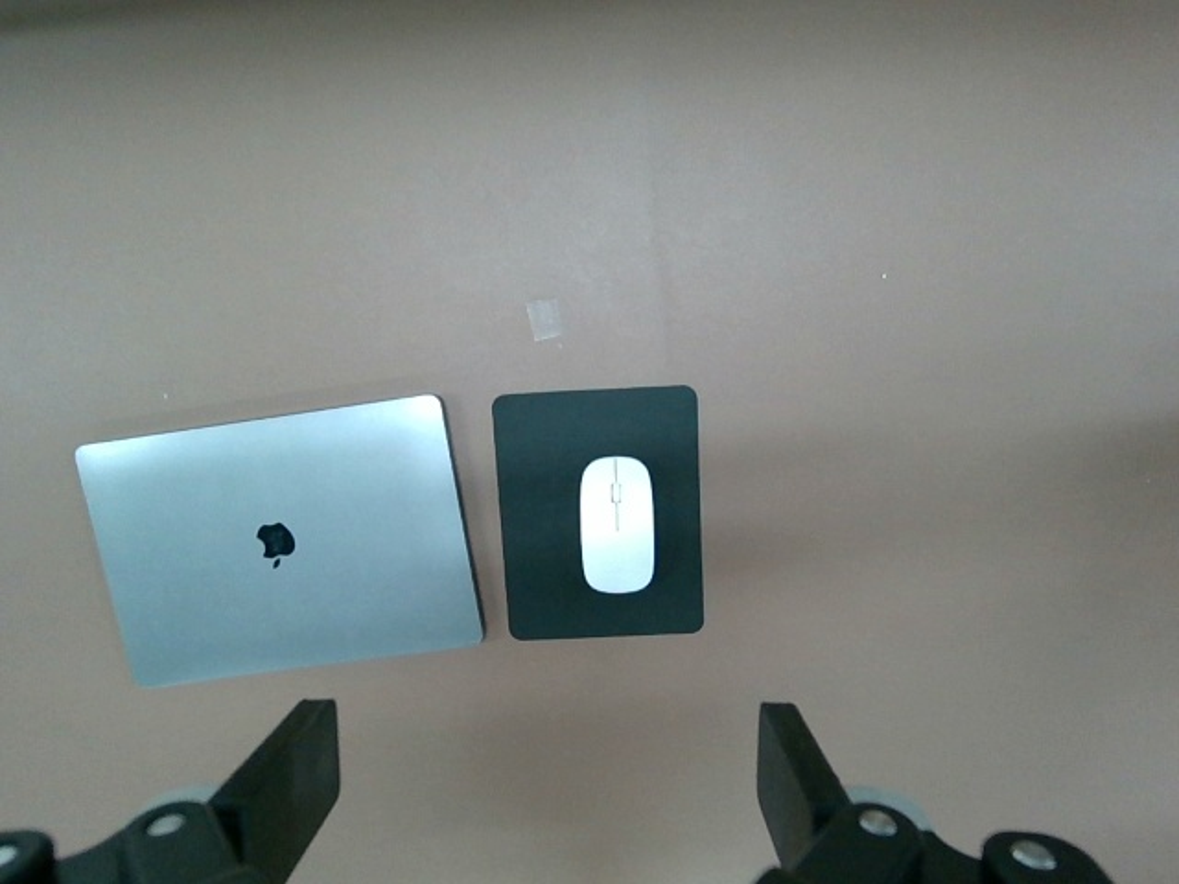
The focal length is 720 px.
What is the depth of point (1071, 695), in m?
0.603
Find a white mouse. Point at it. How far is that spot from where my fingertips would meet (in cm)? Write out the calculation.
Where the fingertips would meet: at (550, 719), depth ≈ 16.4 cm
White mouse: at (616, 483), depth ≈ 57.5 cm
Ahead = object depth - fingertip depth = 57.5 - 16.4 = 41.1 cm
Right of the fingertips ≈ 2.7 cm
Down from the fingertips ≈ -3.5 cm
Distance = √(ahead² + right² + down²) = √(41.1² + 2.7² + (-3.5)²) = 41.3 cm
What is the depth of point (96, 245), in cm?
55.8
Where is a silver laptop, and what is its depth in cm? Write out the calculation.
Position in the image: (284, 542)
Edges: (105, 570), (461, 518)
Span in the image = √((461 - 105)² + (570 - 518)²) = 360 px
Actual span ≈ 30.6 cm
Distance = focal length · actual span / span in the image = 720 · 30.6 / 360 = 61.2 cm
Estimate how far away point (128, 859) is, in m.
0.099
